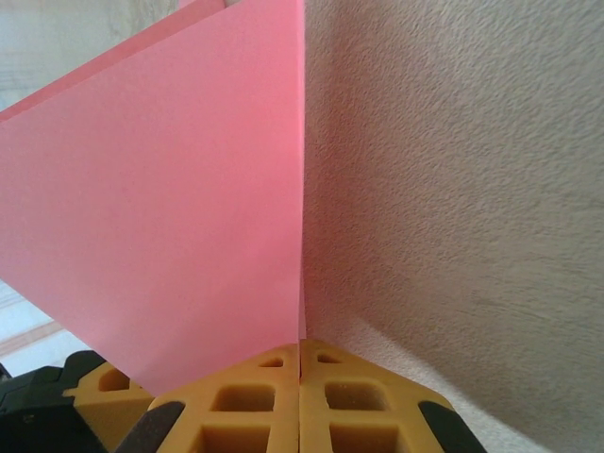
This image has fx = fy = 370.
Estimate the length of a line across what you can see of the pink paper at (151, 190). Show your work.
Physical span ≈ 12.7 cm
Endpoints: (151, 27), (151, 392)
Span in pixels = 392 − 27 = 365 px
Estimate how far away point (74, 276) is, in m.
0.14
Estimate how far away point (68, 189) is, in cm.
13.0
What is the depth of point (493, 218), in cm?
6.7
